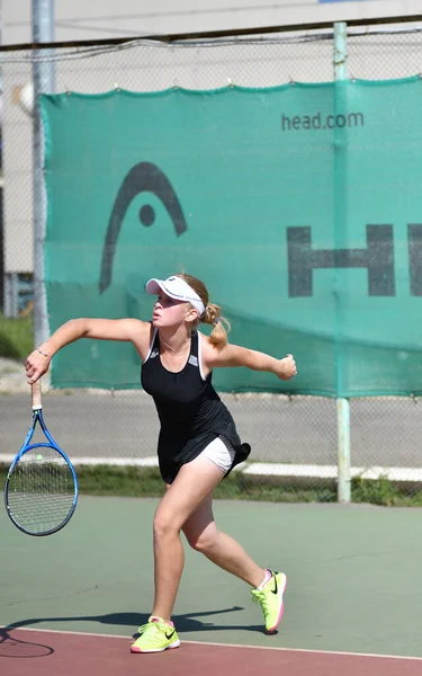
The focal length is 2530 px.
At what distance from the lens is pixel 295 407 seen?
772 inches

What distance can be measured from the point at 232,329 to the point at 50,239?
5.37 feet

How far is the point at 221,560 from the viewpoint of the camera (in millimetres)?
10602

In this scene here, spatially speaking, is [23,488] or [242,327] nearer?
[23,488]

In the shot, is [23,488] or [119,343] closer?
[23,488]

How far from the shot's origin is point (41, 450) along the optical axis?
57.3 ft

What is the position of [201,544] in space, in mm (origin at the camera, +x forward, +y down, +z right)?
(10516, 858, -37)

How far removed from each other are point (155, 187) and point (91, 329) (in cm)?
697

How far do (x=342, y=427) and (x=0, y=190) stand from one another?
44734 mm

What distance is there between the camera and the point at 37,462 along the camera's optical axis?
1123cm

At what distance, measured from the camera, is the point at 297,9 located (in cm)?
3594

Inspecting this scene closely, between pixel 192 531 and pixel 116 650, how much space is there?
0.70 meters

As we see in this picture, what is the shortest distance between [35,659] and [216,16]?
28116mm

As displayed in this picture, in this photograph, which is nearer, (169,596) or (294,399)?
(169,596)

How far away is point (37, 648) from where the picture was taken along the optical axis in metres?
10.1

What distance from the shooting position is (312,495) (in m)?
16.9

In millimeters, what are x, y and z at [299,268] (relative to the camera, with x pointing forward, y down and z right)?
(16625, -455, 584)

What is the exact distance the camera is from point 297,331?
1664 centimetres

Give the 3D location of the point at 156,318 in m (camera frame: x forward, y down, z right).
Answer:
(10.27, -0.08, -0.22)

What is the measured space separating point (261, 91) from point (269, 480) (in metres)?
2.64

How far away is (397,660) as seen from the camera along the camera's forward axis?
9.55 m
